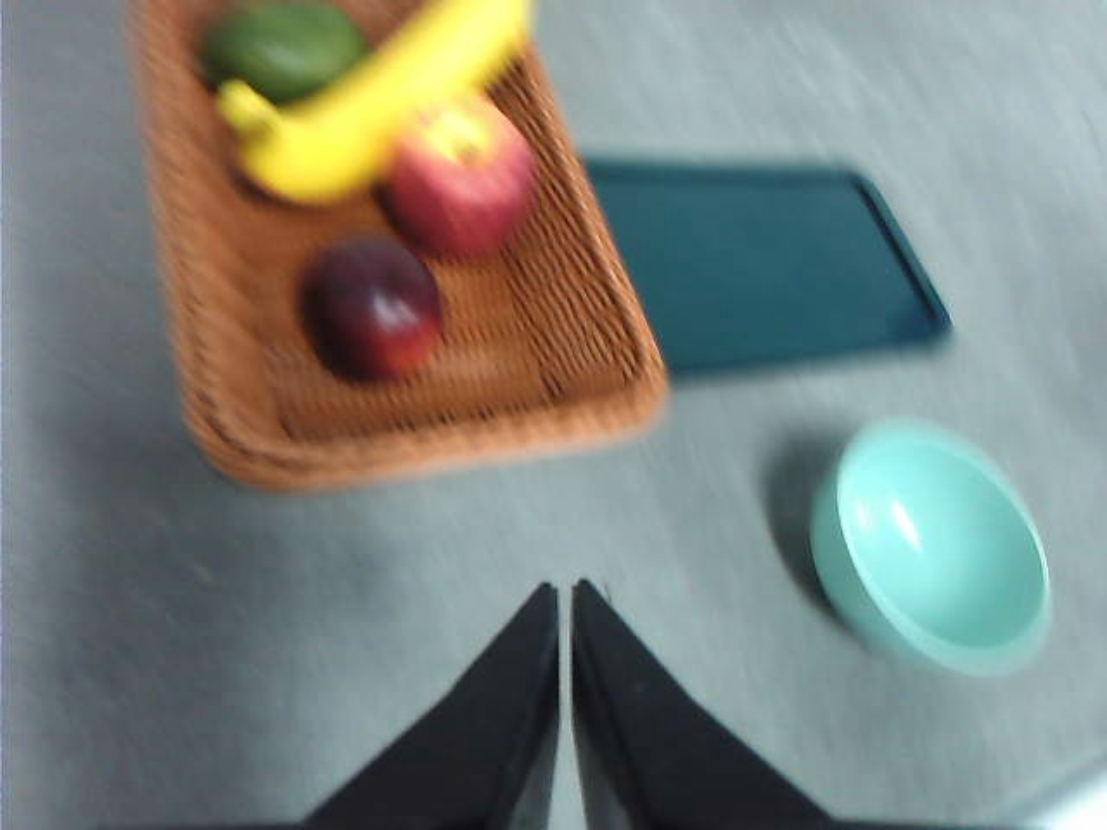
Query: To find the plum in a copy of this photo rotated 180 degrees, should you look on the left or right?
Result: right
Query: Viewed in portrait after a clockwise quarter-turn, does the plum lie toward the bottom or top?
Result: top
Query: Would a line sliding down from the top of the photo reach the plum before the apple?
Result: no
